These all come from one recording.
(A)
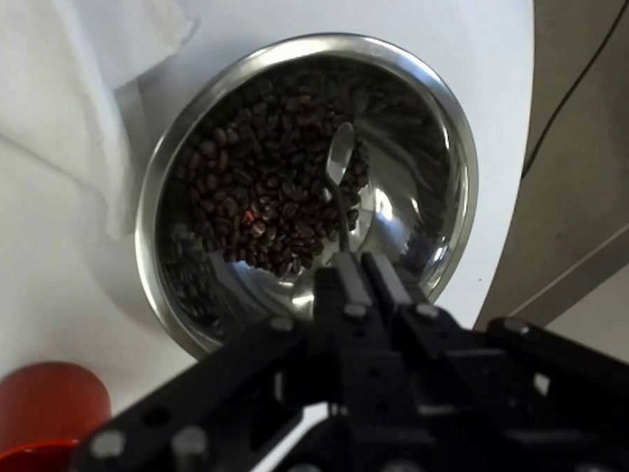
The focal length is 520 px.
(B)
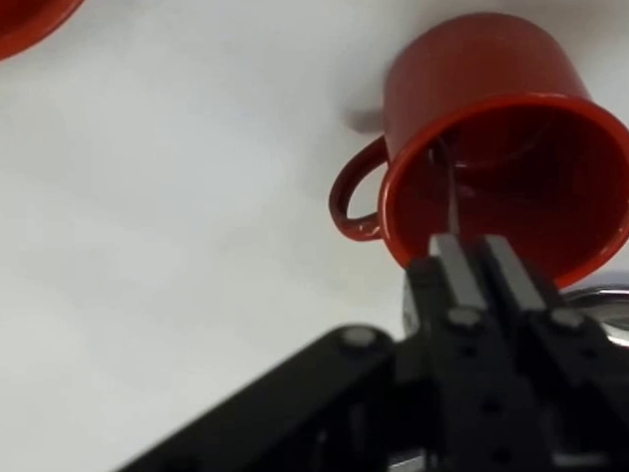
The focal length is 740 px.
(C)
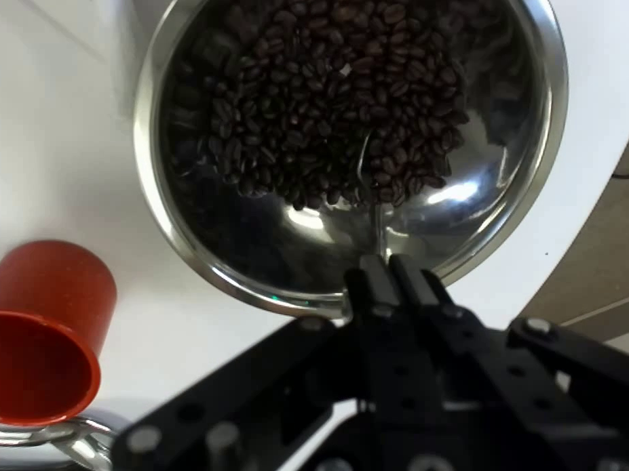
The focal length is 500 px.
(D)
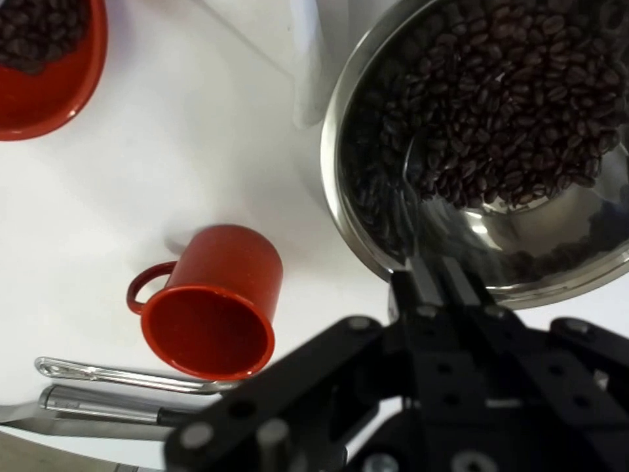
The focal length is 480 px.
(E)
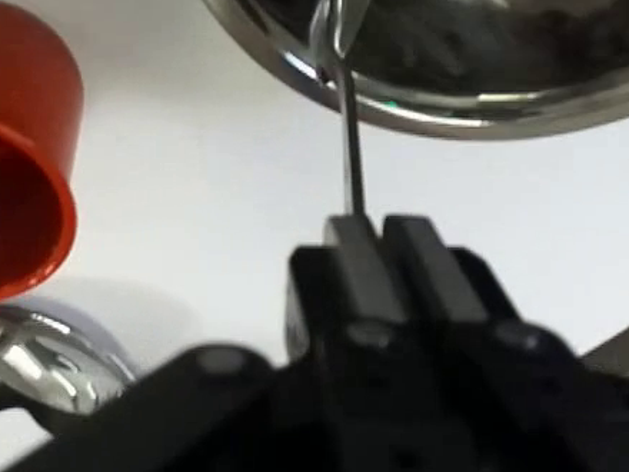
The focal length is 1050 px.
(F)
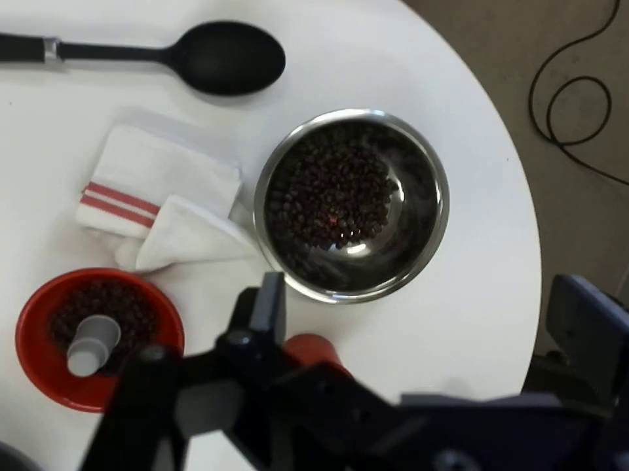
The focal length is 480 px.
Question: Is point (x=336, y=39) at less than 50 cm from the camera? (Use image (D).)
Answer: Yep

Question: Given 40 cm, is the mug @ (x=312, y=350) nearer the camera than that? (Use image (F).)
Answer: Nope

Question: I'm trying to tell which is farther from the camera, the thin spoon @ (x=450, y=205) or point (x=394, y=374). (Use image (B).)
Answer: The thin spoon @ (x=450, y=205)

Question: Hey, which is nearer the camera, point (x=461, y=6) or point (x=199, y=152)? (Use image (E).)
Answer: Point (x=461, y=6)

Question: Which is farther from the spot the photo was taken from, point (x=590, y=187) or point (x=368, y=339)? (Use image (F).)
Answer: Point (x=590, y=187)

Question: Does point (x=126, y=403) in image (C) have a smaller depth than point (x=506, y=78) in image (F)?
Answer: Yep

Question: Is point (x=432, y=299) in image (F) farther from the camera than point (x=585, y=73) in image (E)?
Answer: Yep

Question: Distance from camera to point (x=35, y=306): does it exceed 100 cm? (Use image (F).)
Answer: Nope

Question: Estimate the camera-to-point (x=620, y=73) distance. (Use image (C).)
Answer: 30.6 cm

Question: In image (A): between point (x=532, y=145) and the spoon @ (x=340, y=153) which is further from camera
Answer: Point (x=532, y=145)

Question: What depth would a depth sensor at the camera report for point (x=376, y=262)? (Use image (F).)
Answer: 53.1 cm

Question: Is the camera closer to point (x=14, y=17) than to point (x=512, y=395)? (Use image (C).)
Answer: Nope

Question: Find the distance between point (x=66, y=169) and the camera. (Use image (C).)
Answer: 29.8 cm

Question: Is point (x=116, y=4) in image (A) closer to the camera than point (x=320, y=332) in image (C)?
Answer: Nope

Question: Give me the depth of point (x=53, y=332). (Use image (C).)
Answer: 33.1 cm

